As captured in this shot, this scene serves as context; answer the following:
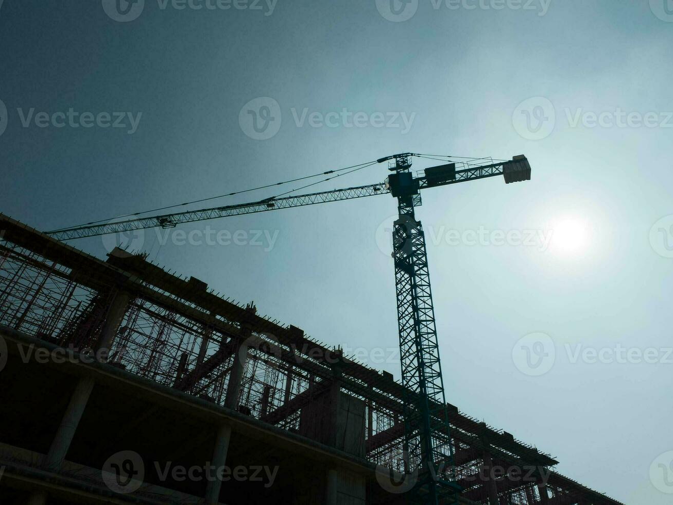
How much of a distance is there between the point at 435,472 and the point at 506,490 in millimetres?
11847

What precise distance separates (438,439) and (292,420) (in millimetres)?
9968

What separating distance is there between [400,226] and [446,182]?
6742 mm

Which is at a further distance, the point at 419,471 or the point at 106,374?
the point at 419,471

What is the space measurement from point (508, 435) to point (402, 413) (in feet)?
32.4

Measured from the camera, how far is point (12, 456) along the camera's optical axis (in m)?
20.4

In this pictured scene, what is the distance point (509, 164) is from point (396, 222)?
11.3 metres

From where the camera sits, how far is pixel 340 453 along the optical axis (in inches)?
1123

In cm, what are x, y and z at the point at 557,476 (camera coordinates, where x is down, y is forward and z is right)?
(1835, 4211, 1813)

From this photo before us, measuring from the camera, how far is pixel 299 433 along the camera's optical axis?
103ft

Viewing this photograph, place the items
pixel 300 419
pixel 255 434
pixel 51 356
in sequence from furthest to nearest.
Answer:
pixel 300 419
pixel 255 434
pixel 51 356

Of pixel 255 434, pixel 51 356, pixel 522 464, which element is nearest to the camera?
pixel 51 356

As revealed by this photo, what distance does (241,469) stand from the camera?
1212 inches

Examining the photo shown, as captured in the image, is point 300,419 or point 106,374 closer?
point 106,374

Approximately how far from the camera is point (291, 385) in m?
31.7

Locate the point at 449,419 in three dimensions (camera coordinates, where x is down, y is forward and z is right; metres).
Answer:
(11.90, 37.11, 8.09)

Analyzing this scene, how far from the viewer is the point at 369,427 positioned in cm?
3403

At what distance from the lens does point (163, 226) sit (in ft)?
150

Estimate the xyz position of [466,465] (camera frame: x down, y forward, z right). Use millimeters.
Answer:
(16030, 39138, 9792)

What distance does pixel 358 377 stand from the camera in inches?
1309

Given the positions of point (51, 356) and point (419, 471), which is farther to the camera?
point (419, 471)

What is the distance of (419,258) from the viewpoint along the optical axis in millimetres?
41290

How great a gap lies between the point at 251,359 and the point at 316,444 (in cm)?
615
